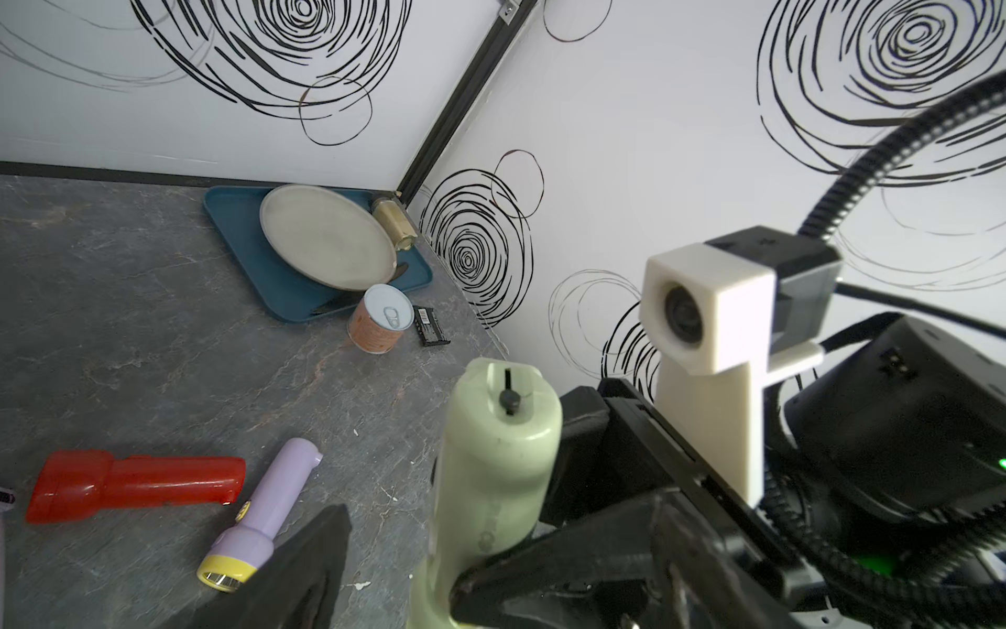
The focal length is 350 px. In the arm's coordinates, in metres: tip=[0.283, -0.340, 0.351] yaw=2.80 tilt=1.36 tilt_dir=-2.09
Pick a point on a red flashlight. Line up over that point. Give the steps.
Red flashlight: at (85, 481)
Going straight down, the gripper lands at: (481, 526)
Gap right in the image ≈ -0.139 m
Gap up in the image ≈ 0.076 m
Image right, in the arm's axes = (cos(yaw), sin(yaw)) = (cos(2.80), sin(2.80)) = (-0.942, 0.335)
Image up, in the arm's axes = (-sin(yaw), cos(yaw)) = (-0.335, -0.942)
Move = gap right × image right + gap up × image up = -0.139 × (-0.942, 0.335) + 0.076 × (-0.335, -0.942) = (0.105, -0.118) m
Target = tip + move = (0.283, -0.340) + (0.105, -0.118) = (0.388, -0.458) m
Distance to move = √(0.105² + (-0.118)²) = 0.158 m
Lined up already (within 0.02 m)? 0.158 ≥ 0.02, so no
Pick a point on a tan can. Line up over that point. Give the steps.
Tan can: at (382, 315)
Going straight down, the gripper lands at: (481, 526)
Gap right in the image ≈ 0.015 m, after correcting for the viewing angle (in raw pixels, the point is left of the landing spot)
Gap up in the image ≈ 0.323 m
Image right, in the arm's axes = (cos(yaw), sin(yaw)) = (cos(2.80), sin(2.80)) = (-0.942, 0.335)
Image up, in the arm's axes = (-sin(yaw), cos(yaw)) = (-0.335, -0.942)
Move = gap right × image right + gap up × image up = 0.015 × (-0.942, 0.335) + 0.323 × (-0.335, -0.942) = (-0.122, -0.299) m
Target = tip + move = (0.283, -0.340) + (-0.122, -0.299) = (0.161, -0.639) m
Distance to move = √((-0.122)² + (-0.299)²) = 0.323 m
Lined up already (within 0.02 m)? 0.323 ≥ 0.02, so no
